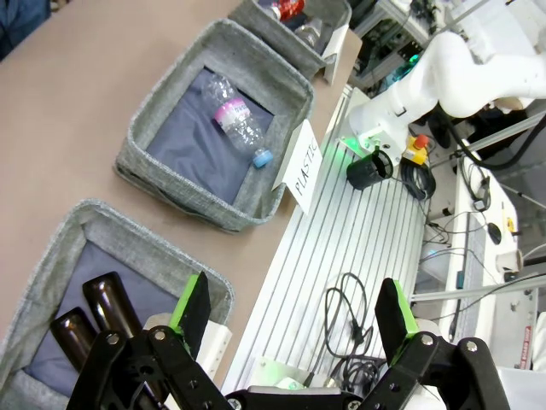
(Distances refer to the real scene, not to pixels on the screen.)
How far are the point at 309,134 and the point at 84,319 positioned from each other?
0.434 meters

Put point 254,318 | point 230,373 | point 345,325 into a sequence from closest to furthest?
point 230,373
point 254,318
point 345,325

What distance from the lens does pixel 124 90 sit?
44.5 cm

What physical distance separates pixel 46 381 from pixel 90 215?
0.246 meters

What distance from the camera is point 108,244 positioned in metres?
0.365

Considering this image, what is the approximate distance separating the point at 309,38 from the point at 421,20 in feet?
5.587

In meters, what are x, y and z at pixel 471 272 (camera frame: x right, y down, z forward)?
(0.611, 0.192, 0.804)

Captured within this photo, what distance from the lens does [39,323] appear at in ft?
0.917

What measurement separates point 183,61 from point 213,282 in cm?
31.6

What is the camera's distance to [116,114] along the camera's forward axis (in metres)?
0.431

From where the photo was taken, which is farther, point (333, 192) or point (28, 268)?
point (333, 192)

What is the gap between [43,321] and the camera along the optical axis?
11.39 inches

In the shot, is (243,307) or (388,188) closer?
(243,307)

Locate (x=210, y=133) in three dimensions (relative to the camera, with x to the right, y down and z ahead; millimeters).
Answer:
(-103, -125, 494)

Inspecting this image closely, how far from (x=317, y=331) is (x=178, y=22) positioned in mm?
730

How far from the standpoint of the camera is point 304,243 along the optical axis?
27.73 inches

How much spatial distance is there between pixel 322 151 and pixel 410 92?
0.926 ft

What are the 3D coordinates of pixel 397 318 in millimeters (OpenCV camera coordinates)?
(50, 44, 113)

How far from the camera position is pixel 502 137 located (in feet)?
2.494

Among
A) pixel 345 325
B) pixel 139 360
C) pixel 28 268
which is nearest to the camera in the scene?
pixel 139 360

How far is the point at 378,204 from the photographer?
859 millimetres

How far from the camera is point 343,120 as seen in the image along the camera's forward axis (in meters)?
0.863
